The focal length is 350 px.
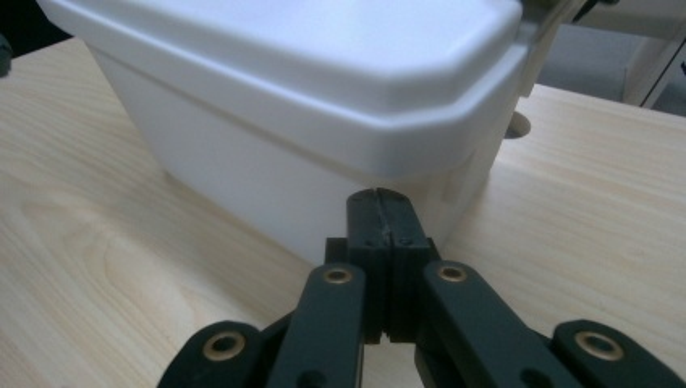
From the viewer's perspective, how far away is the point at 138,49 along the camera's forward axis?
0.154m

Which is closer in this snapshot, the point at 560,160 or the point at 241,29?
the point at 241,29

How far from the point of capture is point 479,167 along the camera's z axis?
21.0 centimetres

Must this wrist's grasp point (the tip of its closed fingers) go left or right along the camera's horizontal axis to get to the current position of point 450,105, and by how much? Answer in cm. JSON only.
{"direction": "right", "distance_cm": 2.3}

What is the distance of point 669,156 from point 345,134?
31.1cm

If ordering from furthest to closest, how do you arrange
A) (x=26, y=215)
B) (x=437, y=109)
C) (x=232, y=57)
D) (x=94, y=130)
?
(x=94, y=130) > (x=26, y=215) > (x=232, y=57) > (x=437, y=109)

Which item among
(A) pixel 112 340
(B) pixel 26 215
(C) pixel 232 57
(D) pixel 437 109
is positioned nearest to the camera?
(D) pixel 437 109

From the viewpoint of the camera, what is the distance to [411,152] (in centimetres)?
10.7

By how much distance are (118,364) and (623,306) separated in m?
0.268

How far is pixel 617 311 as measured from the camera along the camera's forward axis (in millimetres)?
190

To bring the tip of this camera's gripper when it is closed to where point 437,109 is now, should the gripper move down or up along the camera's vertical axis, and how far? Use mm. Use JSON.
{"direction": "up", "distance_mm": 31}

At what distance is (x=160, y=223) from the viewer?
239mm

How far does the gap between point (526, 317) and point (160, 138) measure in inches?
9.55

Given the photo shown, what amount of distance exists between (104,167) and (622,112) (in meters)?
0.454

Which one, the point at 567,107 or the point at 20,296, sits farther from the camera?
the point at 567,107

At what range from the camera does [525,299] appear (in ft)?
0.642

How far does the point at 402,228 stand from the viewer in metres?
0.083

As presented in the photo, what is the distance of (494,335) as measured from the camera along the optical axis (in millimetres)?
54

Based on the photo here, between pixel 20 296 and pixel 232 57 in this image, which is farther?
pixel 20 296

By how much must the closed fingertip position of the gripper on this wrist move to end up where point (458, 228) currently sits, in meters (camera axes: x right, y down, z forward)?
(0.068, 0.016, 0.119)

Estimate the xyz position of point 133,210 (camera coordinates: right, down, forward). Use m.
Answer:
(-0.148, 0.012, 0.247)

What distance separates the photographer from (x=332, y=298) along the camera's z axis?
63 mm

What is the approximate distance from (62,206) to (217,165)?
0.144m

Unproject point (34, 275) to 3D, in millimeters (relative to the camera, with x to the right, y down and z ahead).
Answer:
(-187, 50, 212)

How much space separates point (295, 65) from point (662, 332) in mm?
224

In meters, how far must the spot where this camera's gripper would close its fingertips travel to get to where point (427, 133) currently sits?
0.031

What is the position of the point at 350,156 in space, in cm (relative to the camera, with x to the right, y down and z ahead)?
(0.2, -1.0, 9.2)
